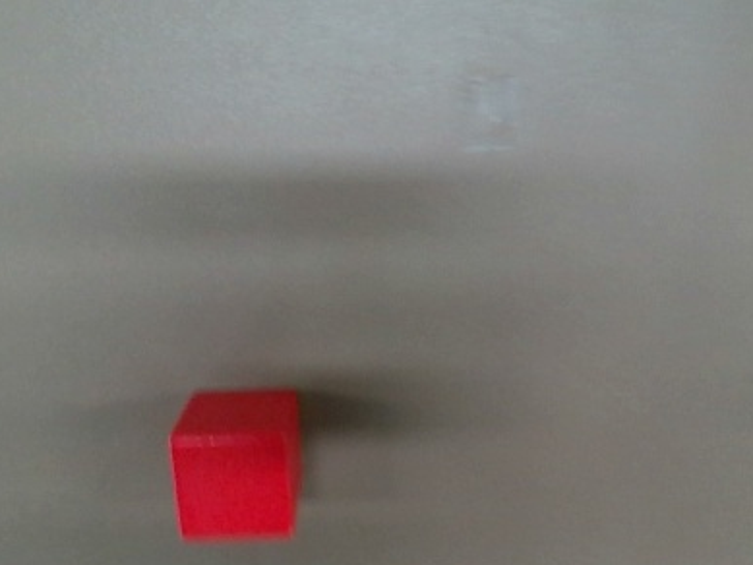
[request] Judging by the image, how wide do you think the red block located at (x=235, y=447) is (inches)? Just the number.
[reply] 2.1
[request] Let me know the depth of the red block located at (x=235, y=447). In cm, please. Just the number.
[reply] 30.7
